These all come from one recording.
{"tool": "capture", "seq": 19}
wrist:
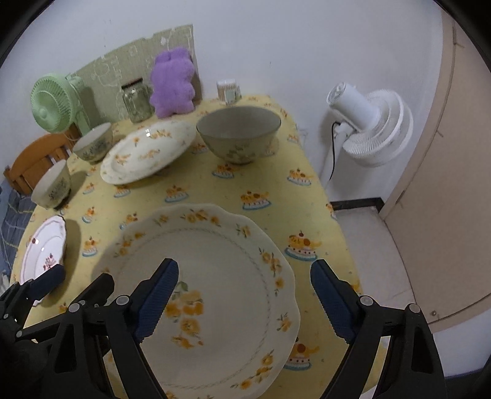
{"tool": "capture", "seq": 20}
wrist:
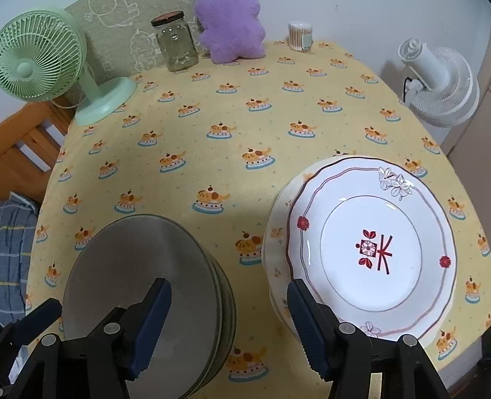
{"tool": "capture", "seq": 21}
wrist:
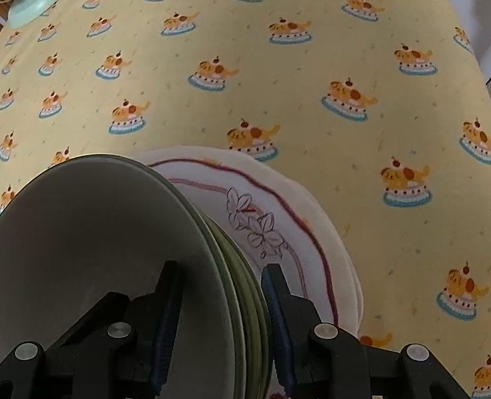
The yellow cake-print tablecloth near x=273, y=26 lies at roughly 25.1 centimetres from the camera.
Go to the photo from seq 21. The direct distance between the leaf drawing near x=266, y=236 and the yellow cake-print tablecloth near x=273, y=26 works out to 20.1 centimetres.
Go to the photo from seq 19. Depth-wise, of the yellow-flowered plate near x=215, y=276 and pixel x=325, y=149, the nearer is the yellow-flowered plate near x=215, y=276.
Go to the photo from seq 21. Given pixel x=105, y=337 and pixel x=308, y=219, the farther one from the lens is pixel x=308, y=219.
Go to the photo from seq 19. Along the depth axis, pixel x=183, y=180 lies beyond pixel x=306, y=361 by 15.9 centimetres.
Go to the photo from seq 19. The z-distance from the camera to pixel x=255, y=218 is 23.0 centimetres.
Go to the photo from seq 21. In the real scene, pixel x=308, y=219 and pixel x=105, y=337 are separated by 11.3 centimetres, point to point.
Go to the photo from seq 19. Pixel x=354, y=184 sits 94.2 centimetres from the camera.
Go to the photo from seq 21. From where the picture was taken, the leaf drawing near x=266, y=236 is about 15.8 centimetres away.
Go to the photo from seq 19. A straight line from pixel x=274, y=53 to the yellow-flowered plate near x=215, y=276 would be 61.8 centimetres long.
